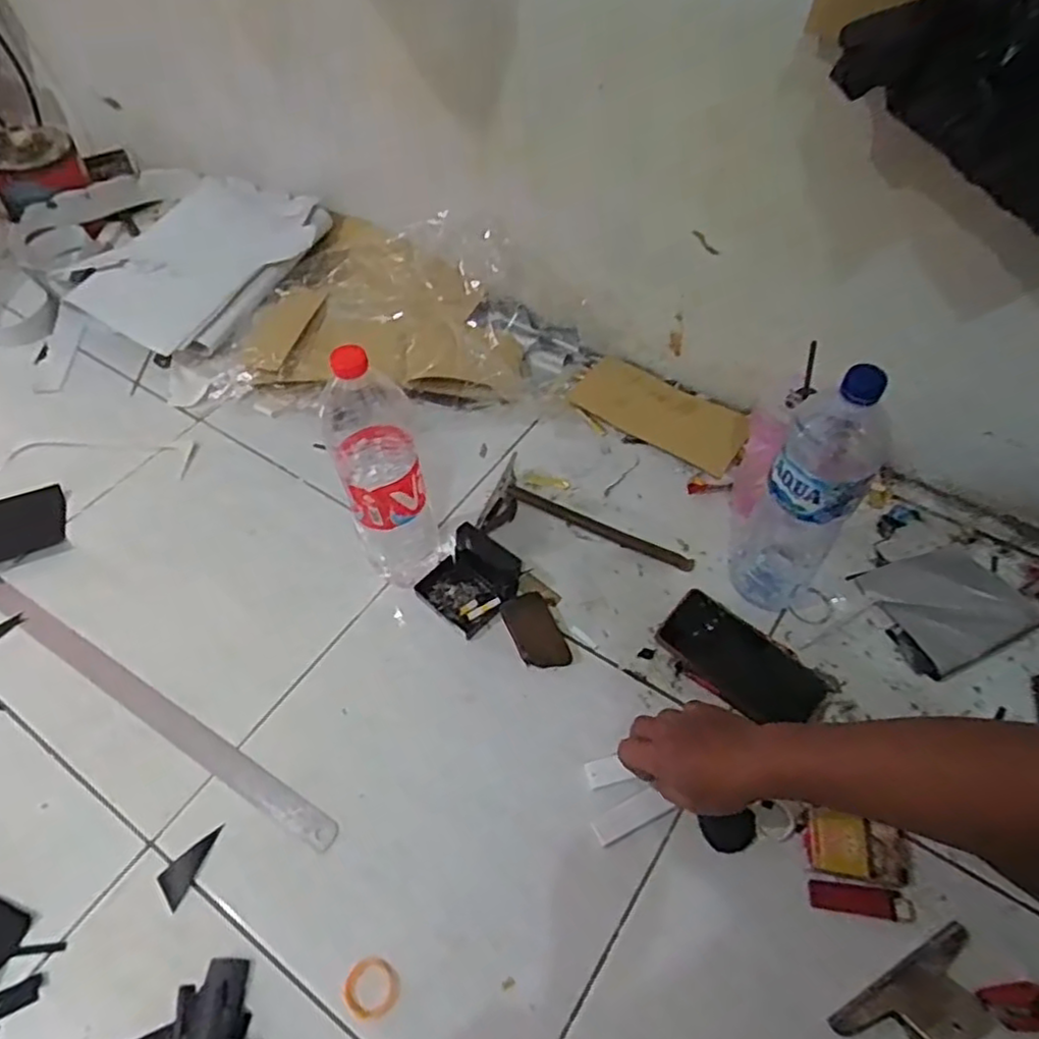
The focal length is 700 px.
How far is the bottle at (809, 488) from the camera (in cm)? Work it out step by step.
Edges: (876, 367), (750, 603)
True size ≈ 26.4 cm
Size in pixels = √((876 − 750)² + (603 − 367)²) = 268 px
Depth = focal length × true size / size in pixels = 700 × 26.4 / 268 = 69.0 cm
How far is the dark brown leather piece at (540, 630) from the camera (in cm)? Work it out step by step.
Edges: (518, 595), (553, 668)
True size ≈ 9.0 cm
Size in pixels = √((553 − 518)² + (668 − 595)²) = 81 px
Depth = focal length × true size / size in pixels = 700 × 9.0 / 81 = 77.8 cm
